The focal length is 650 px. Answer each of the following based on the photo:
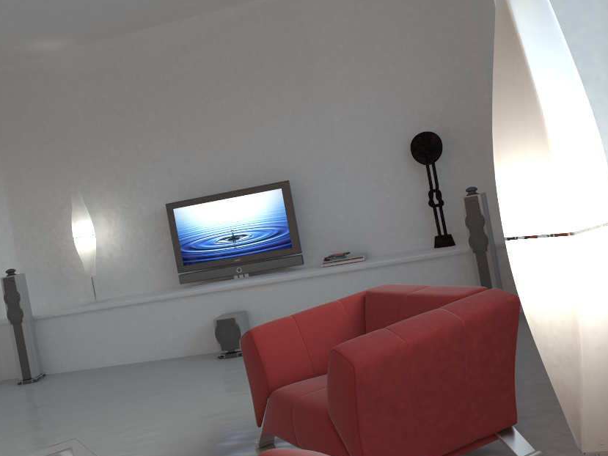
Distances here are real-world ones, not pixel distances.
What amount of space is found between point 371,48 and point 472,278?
250cm

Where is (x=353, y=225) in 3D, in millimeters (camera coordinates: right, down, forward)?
(505, -27, 6735)

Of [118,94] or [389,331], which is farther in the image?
[118,94]

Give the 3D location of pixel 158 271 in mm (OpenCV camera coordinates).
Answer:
(-1617, 486, 7187)

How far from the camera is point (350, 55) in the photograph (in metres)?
6.63

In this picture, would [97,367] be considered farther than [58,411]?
Yes

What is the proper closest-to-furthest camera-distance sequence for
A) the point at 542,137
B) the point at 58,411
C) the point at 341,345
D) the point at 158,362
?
1. the point at 542,137
2. the point at 341,345
3. the point at 58,411
4. the point at 158,362

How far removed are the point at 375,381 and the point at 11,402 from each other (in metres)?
4.45

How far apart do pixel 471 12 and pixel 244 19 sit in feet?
7.56

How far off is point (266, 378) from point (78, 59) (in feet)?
17.4

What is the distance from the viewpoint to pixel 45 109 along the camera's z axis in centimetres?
733

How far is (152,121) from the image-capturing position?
7094 millimetres

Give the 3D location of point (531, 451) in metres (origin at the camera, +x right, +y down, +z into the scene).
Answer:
(0.99, 0.97, 2.88)

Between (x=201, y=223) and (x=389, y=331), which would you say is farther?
(x=201, y=223)

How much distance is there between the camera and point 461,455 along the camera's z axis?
3042mm

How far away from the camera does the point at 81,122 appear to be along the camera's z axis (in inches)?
286

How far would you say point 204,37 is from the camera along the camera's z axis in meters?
6.92

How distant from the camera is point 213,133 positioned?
6963mm

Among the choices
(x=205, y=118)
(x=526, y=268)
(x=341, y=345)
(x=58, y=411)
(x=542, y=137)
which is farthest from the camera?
(x=205, y=118)

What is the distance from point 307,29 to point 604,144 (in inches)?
193

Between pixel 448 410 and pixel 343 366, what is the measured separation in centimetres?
55

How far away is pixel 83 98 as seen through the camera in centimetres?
724

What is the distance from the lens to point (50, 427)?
472 cm
